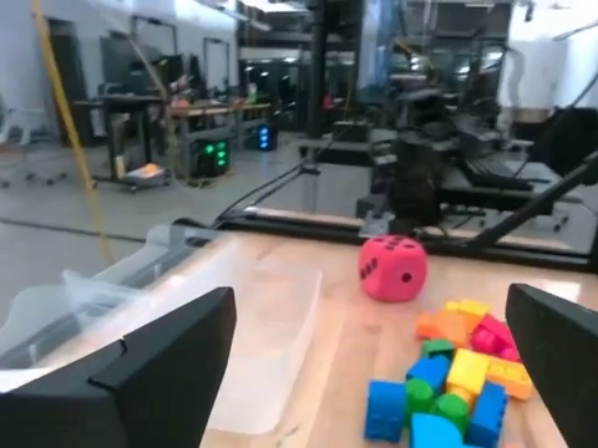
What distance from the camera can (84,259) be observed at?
276.0 centimetres

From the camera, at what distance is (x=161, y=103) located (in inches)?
180.81

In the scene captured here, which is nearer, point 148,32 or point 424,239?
point 424,239

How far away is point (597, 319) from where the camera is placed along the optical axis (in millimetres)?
76

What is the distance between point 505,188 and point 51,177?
513.5 cm

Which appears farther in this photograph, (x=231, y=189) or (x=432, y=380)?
(x=231, y=189)

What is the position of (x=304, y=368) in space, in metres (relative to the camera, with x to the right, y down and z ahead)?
(0.007, 0.157, 0.435)

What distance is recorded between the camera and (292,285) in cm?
62.0

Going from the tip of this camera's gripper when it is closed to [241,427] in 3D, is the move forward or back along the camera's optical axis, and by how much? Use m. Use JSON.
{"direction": "forward", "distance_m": 0.240}

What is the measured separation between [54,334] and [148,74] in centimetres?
472.3

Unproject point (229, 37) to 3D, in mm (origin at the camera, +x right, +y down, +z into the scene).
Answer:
(-927, -2522, 5558)

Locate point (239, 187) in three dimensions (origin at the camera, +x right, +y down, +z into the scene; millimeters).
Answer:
(-659, -413, 4634)

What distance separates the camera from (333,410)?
0.378 metres

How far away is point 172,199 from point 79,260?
4.773 feet

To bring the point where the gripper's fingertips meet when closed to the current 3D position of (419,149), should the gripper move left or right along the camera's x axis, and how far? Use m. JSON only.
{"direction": "right", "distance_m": 0.148}

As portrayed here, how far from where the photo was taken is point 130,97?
441.8 cm

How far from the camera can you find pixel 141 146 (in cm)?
472.8

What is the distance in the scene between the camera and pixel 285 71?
18.708 feet

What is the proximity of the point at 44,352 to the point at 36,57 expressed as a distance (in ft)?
21.092

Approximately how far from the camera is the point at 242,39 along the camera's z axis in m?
5.587

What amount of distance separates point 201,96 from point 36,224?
8.927ft

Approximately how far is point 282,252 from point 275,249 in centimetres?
1.8

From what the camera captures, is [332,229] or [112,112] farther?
[112,112]

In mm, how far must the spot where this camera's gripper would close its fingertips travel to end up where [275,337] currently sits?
402

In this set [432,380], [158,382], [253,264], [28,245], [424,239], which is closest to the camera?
[158,382]

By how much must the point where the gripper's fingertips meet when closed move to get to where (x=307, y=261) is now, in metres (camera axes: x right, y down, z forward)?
(-0.004, 0.046, 0.597)

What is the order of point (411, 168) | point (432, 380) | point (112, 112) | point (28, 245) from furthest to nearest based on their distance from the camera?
point (112, 112) > point (28, 245) > point (411, 168) > point (432, 380)
